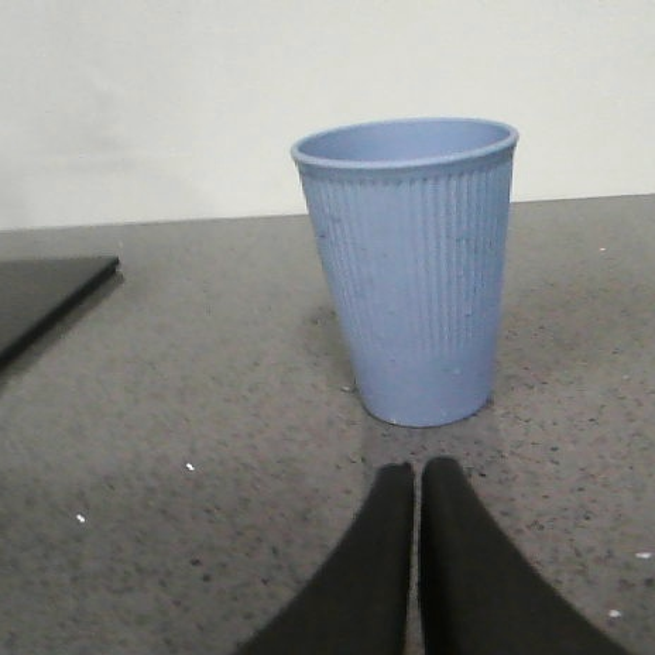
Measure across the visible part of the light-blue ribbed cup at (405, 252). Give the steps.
Actual size ≈ 12.5 cm
Edge pixels: (405, 120), (405, 425)
Size in the image = 425 - 120 = 305 px
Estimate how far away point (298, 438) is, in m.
0.273
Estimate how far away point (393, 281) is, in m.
0.236
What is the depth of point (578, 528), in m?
0.216
